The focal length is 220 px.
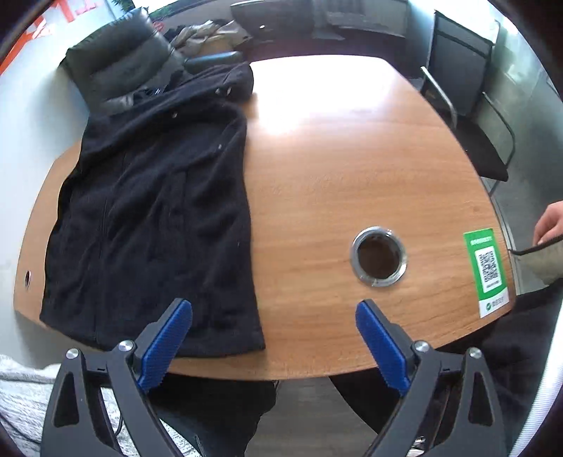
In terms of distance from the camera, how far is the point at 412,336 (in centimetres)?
17.4

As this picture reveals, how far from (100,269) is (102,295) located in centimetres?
4.4

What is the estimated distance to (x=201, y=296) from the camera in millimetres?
223

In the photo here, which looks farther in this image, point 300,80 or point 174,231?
point 300,80

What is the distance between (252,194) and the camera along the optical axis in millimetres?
271

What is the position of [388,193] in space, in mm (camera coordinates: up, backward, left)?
(58, -241, -145)

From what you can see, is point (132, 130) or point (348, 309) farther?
point (132, 130)

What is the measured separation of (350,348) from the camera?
18.3 centimetres

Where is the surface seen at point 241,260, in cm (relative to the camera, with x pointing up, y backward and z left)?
(-2.3, -23.1, 3.6)

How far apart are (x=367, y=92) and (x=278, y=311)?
0.43 meters

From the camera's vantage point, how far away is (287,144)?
0.30 meters

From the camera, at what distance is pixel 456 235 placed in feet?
0.67

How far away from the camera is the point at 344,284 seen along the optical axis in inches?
8.24

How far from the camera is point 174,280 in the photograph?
0.778ft

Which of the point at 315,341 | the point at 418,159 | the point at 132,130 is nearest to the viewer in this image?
the point at 315,341

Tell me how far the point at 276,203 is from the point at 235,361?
0.19 metres

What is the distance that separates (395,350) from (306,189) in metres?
0.22
